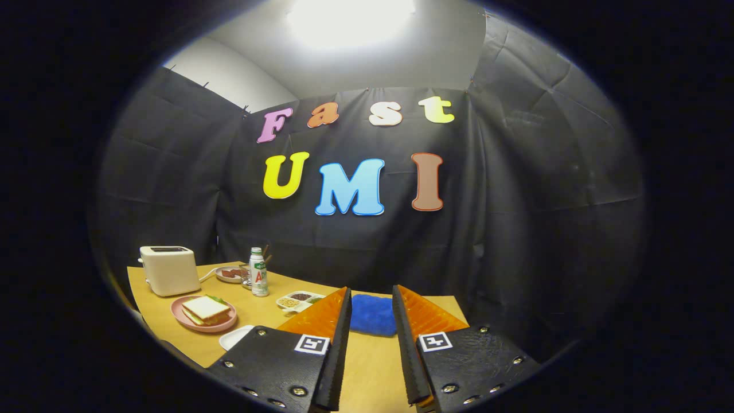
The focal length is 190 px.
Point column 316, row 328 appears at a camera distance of 8.1 centimeters.
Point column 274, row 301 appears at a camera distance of 51.4 centimeters.
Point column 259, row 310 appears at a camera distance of 42.2 centimeters.
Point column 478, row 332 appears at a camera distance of 6.1 centimeters.
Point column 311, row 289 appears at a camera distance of 66.9 centimeters.
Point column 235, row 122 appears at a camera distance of 109.7 centimeters.
